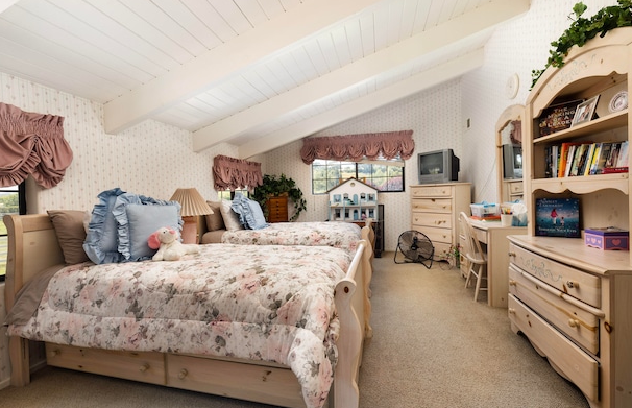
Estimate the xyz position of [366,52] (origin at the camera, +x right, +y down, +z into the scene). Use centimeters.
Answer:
(58, -173, 329)

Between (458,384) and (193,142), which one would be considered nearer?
(458,384)

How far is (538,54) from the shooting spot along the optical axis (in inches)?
109

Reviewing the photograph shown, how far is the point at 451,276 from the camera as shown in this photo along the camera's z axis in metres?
3.83

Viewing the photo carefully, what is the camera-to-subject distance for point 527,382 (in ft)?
5.49

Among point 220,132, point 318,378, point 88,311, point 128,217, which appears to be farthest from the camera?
point 220,132

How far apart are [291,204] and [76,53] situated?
14.1 ft

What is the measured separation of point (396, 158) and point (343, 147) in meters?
1.04

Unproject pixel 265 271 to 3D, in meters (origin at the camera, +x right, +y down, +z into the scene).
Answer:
(-0.28, 0.37, 1.57)

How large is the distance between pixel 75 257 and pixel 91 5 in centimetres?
155

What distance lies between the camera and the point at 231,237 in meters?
3.36

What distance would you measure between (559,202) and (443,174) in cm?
250

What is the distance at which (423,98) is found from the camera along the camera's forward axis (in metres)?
5.34

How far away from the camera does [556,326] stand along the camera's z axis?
162 cm

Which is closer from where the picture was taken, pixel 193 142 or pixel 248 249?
pixel 248 249

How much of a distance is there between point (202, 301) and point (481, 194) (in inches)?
164

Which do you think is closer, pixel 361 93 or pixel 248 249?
pixel 248 249

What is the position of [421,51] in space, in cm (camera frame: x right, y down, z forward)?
(121, -174, 330)

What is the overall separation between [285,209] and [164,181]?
103 inches

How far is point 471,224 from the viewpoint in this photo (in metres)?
3.13

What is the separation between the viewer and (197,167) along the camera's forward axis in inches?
157

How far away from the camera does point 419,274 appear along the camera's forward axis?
392 centimetres

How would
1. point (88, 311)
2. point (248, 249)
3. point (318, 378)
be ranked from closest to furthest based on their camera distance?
1. point (318, 378)
2. point (88, 311)
3. point (248, 249)
